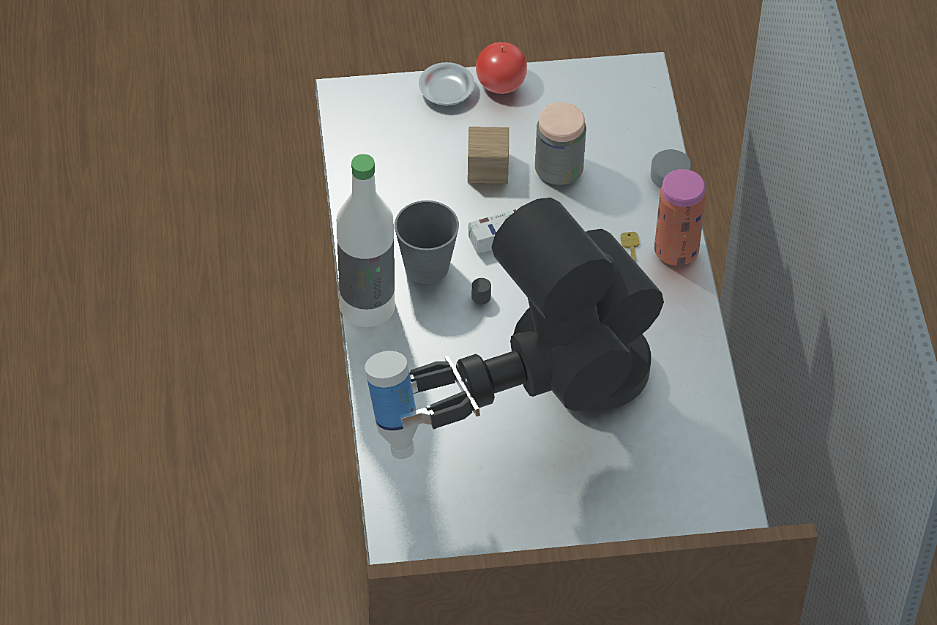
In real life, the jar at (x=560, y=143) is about 0.4 ft long.
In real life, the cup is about 0.4 ft long.
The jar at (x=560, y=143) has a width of 0.2 ft.
